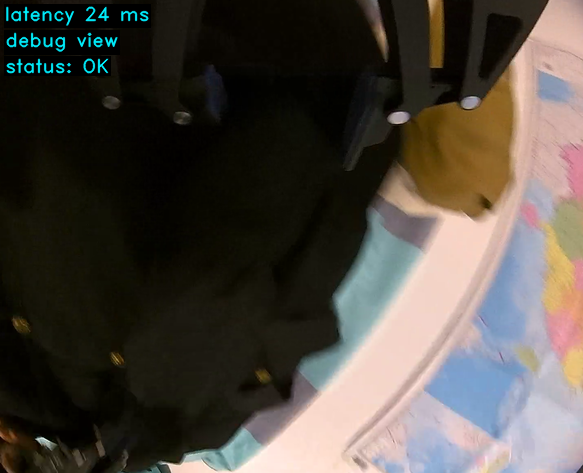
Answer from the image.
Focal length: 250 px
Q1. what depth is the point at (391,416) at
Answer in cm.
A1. about 23 cm

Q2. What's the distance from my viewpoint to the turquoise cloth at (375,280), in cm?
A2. about 34 cm

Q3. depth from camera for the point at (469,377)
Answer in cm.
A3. about 21 cm

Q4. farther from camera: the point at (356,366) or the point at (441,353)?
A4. the point at (356,366)

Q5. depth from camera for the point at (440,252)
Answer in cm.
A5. about 33 cm

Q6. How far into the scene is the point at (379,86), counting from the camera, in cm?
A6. about 7 cm

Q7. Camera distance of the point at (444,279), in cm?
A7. about 31 cm

